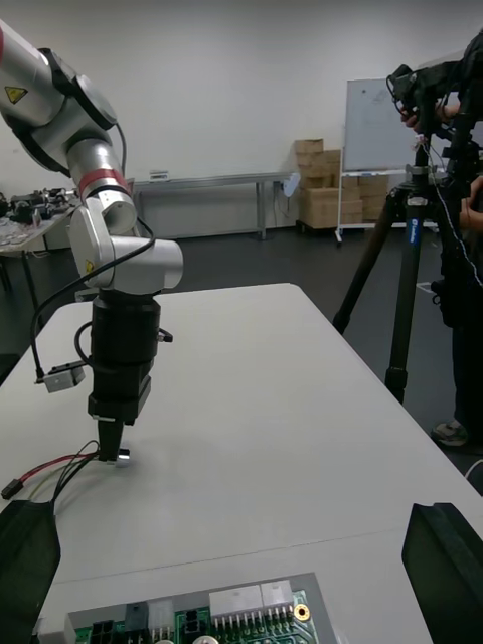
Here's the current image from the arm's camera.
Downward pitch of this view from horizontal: 22 deg
